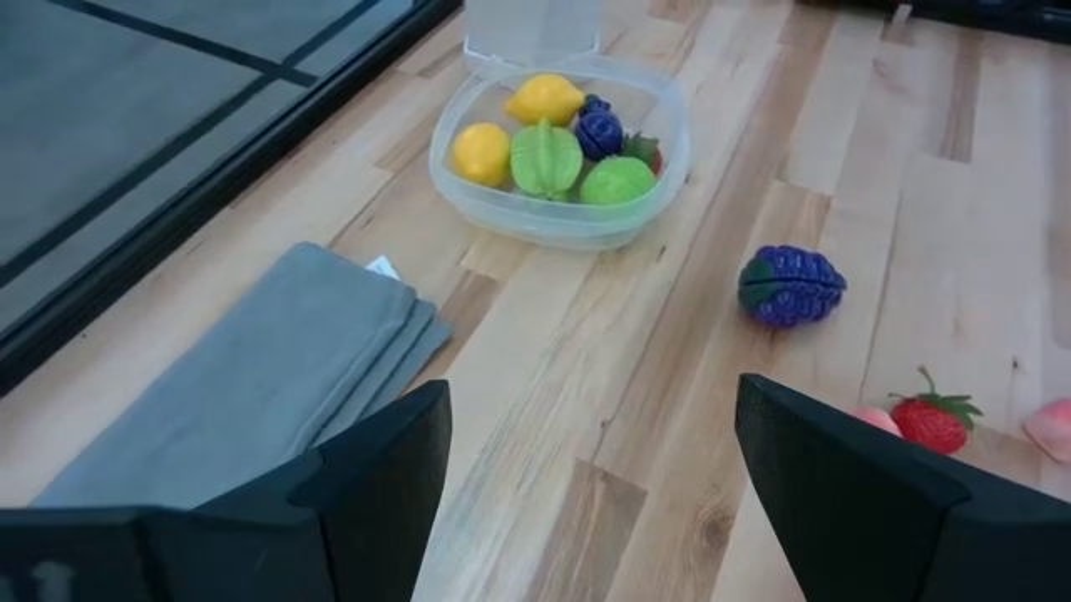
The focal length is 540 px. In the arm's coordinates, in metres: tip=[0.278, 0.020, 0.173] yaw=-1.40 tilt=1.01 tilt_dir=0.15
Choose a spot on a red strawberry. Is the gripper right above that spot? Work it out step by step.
Red strawberry: pixel (931, 415)
Spot straight below the gripper: (554, 586)
Offset right in the image ≈ 0.189 m
Offset up in the image ≈ 0.070 m
Image right, in the arm's axes = (cos(yaw), sin(yaw)) = (cos(-1.40), sin(-1.40)) = (0.170, -0.985)
Image up, in the arm's axes = (-sin(yaw), cos(yaw)) = (0.985, 0.170)
Move = offset right * image right + offset up * image up = 0.189 * (0.170, -0.985) + 0.070 * (0.985, 0.170) = (0.101, -0.174) m
Goal = tip + move = (0.278, 0.020) + (0.101, -0.174) = (0.379, -0.154) m
Length of the move = sqrt(0.101^2 + (-0.174)^2) = 0.201 m
Lined up (within 0.02 m)? 0.201 >= 0.02, so no
